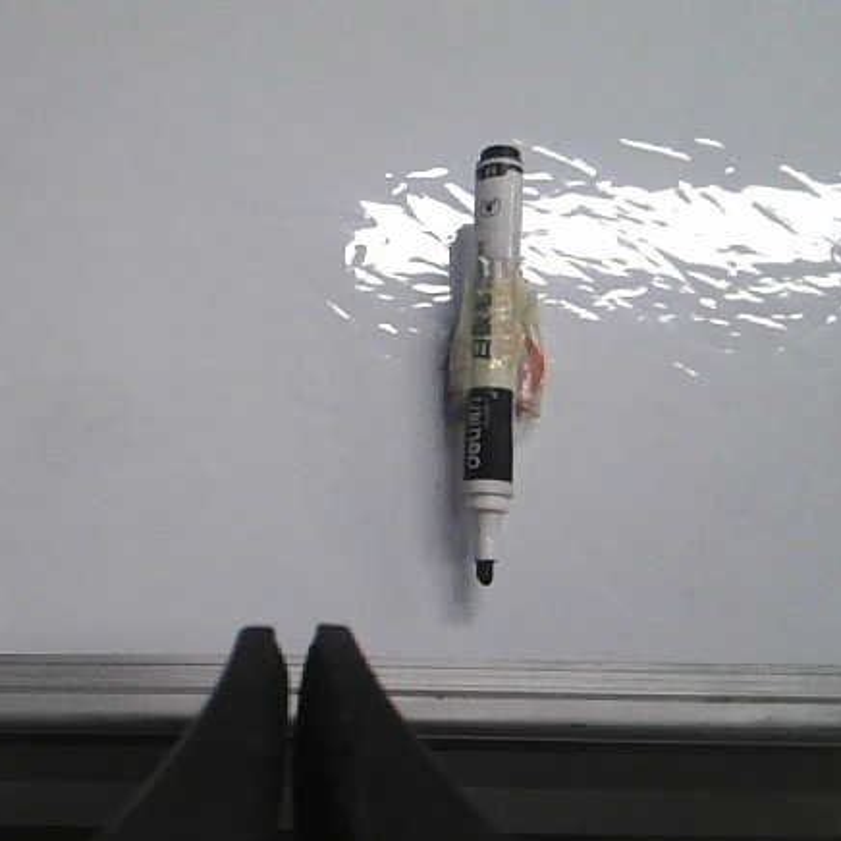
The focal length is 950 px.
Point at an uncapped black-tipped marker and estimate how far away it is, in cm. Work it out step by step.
Location: (487, 369)
Edges: (485, 585), (491, 147)
Size in the image = sqrt((491 - 485)**2 + (585 - 147)**2) = 438 px
Real size ~ 13.4 cm
Distance = focal length * real size / size in the image = 950 * 13.4 / 438 = 29.1 cm
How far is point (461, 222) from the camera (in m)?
0.325
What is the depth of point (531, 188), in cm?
33.0
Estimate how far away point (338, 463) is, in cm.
29.8
